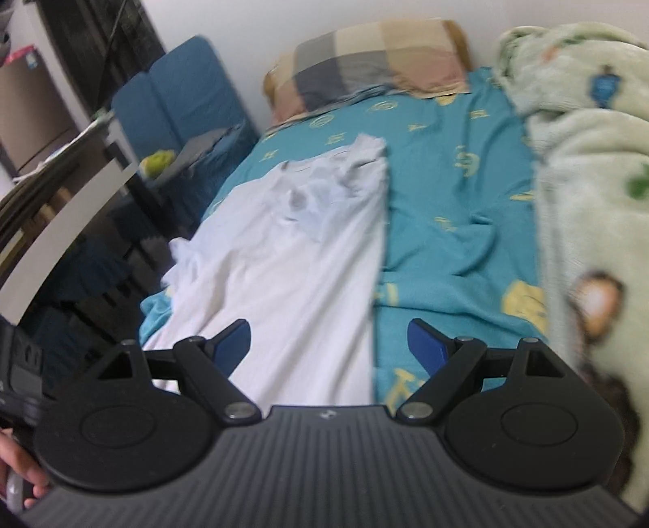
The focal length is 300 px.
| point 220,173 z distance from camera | 1.087 m |
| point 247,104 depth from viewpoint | 1.293 m |
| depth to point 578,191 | 0.183 m |
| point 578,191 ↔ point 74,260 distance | 1.472 m |
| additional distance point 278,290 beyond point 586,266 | 0.230 m |
